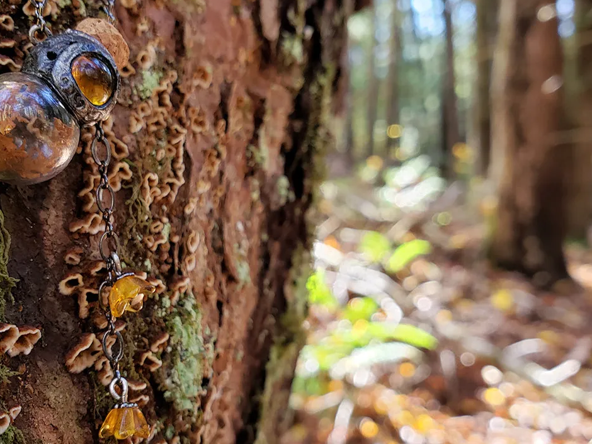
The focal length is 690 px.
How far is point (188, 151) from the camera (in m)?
0.153
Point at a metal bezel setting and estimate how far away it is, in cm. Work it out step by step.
Position in the image: (60, 72)
Opposite edges: (45, 39), (106, 116)
Apparent span = √((106 − 45)² + (116 − 39)²) = 98 px
Physical span ≈ 1.7 cm
Depth = focal length × physical span / apparent span = 690 × 1.7 / 98 = 12.0 cm
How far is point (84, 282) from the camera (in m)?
0.127
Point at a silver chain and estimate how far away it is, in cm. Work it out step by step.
Position in the image: (108, 246)
Opposite edges: (100, 123), (115, 377)
Apparent span = √((115 − 100)² + (377 − 123)²) = 254 px
Physical span ≈ 4.8 cm
Depth = focal length × physical span / apparent span = 690 × 4.8 / 254 = 13.0 cm
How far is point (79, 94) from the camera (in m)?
0.121
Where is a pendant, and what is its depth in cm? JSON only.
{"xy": [39, 109], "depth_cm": 11.5}
